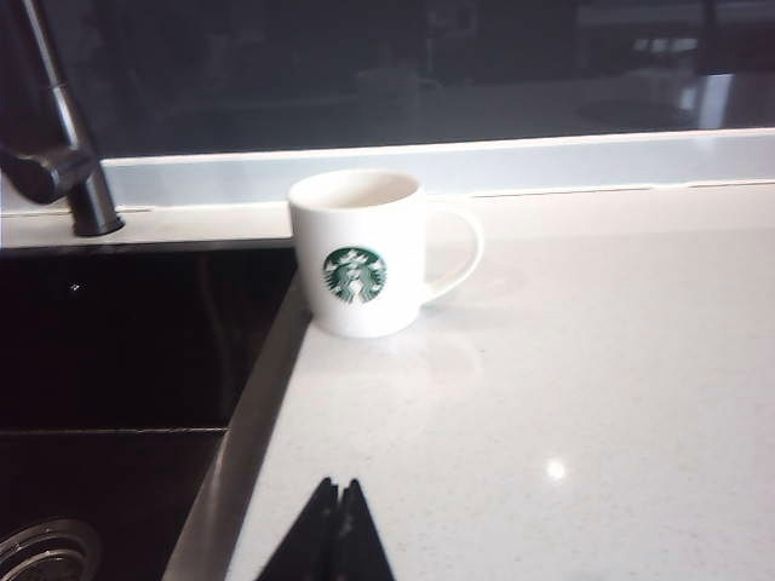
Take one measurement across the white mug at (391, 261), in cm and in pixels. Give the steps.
Real size: about 11.1 cm
Endpoints: (378, 170), (401, 328)
Size in the image = sqrt((401 - 378)^2 + (328 - 170)^2) = 160 px
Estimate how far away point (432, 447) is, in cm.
26.2
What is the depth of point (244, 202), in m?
0.610
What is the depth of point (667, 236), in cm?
47.3
